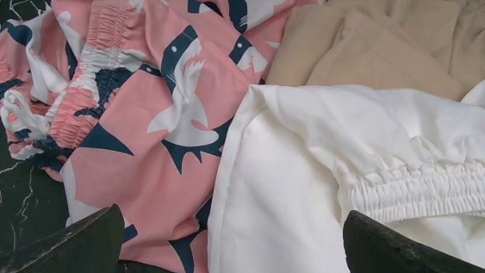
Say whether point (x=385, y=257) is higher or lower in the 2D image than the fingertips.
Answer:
lower
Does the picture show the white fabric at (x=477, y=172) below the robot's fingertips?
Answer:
no
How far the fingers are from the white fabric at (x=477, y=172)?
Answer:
22 cm
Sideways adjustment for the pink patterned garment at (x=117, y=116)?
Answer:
8 cm left
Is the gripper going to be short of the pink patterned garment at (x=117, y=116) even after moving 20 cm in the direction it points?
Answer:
no
